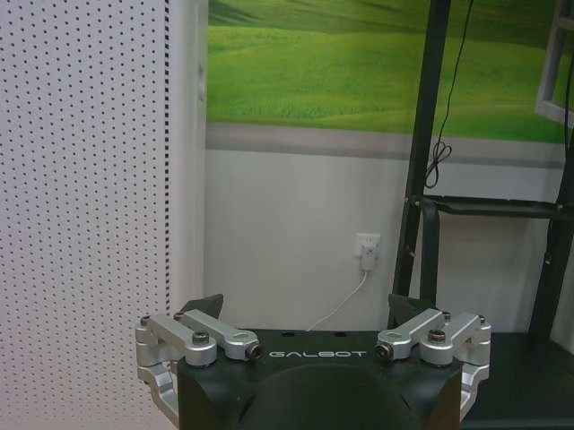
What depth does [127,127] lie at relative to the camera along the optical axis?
23.95 inches

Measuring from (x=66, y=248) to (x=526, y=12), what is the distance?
142.5 centimetres

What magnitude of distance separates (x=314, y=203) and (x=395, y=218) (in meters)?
0.286

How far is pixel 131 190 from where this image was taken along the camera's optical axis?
631mm

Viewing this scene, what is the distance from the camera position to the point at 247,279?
1.241 metres

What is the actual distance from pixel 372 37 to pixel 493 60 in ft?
1.324

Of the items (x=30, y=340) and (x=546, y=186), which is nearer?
(x=30, y=340)

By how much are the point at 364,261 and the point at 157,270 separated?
750 millimetres

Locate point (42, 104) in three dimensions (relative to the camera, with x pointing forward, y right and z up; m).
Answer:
(0.593, -0.416, 0.199)

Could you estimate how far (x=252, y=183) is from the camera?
3.833 ft

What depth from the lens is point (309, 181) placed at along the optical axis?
1.177 m

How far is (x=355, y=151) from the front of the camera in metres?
1.163

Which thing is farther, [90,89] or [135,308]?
[135,308]

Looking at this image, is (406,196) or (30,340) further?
(406,196)

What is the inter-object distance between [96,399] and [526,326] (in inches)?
56.85

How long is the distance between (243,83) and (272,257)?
57.7cm

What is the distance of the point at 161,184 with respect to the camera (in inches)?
24.90

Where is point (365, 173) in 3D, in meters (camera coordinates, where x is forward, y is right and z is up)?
(1.180, 0.258, 0.160)

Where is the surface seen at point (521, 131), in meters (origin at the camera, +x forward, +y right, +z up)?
(1.178, 0.786, 0.304)

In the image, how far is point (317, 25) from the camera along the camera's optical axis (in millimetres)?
1073

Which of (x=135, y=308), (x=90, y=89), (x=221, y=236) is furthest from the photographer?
(x=221, y=236)

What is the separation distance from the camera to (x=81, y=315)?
26.57 inches

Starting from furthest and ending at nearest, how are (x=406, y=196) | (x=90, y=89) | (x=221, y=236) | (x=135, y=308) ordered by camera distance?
(x=221, y=236) → (x=406, y=196) → (x=135, y=308) → (x=90, y=89)
